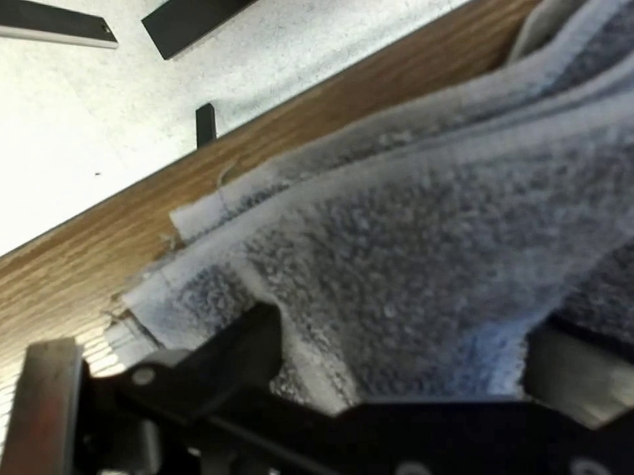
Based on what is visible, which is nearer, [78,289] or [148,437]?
[148,437]

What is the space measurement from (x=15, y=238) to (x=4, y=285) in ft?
3.455

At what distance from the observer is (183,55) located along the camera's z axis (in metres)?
0.862

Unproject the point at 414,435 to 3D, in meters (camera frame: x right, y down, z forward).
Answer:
(0.015, 0.031, 0.076)

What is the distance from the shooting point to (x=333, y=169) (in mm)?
122

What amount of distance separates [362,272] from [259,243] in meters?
0.028

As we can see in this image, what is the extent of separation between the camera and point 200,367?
104mm

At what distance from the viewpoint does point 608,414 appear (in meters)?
0.084

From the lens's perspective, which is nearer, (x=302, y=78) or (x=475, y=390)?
(x=475, y=390)

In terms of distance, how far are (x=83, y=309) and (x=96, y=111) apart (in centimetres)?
88.1

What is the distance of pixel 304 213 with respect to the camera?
12.3 cm

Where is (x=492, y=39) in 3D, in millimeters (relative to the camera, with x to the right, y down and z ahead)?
(40, -46, 112)

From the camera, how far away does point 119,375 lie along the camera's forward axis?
100 millimetres

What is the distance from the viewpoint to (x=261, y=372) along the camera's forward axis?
94 millimetres

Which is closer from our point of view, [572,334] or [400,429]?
[400,429]

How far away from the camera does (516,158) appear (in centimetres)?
11.0

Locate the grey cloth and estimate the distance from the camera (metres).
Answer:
(444, 258), 0.119 metres

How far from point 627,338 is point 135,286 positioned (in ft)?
0.433
